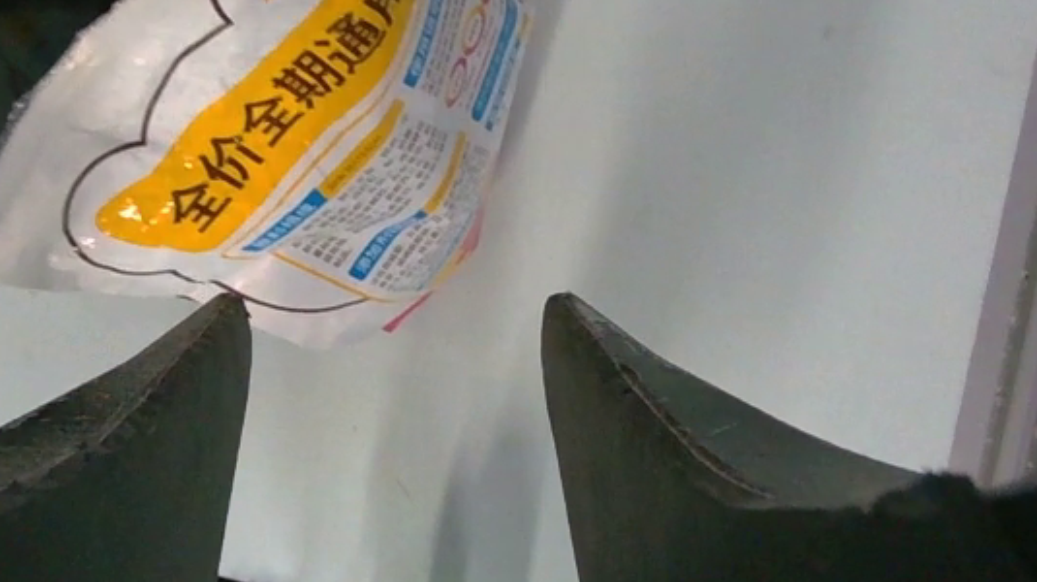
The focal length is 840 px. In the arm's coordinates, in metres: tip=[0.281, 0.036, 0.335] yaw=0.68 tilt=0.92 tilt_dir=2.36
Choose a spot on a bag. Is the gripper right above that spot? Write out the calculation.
Bag: at (305, 111)
Going straight down, the gripper lands at: (488, 252)
Gap right in the image ≈ -0.039 m
Gap up in the image ≈ 0.048 m
Image right, in the arm's axes = (cos(yaw), sin(yaw)) = (cos(0.68), sin(0.68)) = (0.778, 0.629)
Image up, in the arm's axes = (-sin(yaw), cos(yaw)) = (-0.629, 0.778)
Move = gap right × image right + gap up × image up = -0.039 × (0.778, 0.629) + 0.048 × (-0.629, 0.778) = (-0.061, 0.013) m
Goal = tip + move = (0.281, 0.036) + (-0.061, 0.013) = (0.220, 0.049) m
Length of the move = √((-0.061)² + 0.013²) = 0.062 m
Lined up (within 0.02 m)? 0.062 ≥ 0.02, so no
